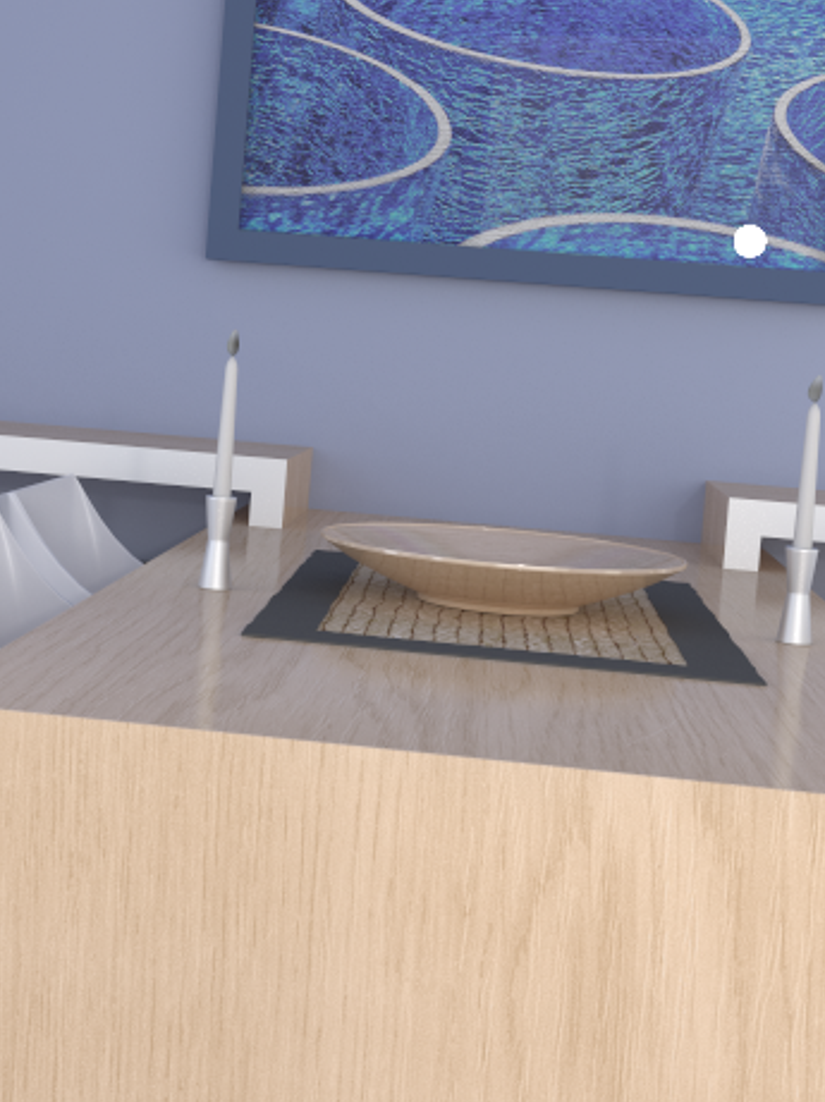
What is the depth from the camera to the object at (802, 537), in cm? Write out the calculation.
Edges: (814, 378), (794, 645)
Physical span across the view ≈ 34.5 cm
Span in the image = sqrt((814 - 794)^2 + (645 - 378)^2) = 268 px
Focal length ≈ 2120 px
Depth = focal length * physical span / span in the image = 2120 * 34.5 / 268 = 272.9 cm
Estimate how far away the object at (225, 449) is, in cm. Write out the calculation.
Edges: (234, 332), (213, 590)
Physical span across the view ≈ 34.5 cm
Span in the image = sqrt((234 - 213)^2 + (590 - 332)^2) = 259 px
Depth = focal length * physical span / span in the image = 2120 * 34.5 / 259 = 282.4 cm
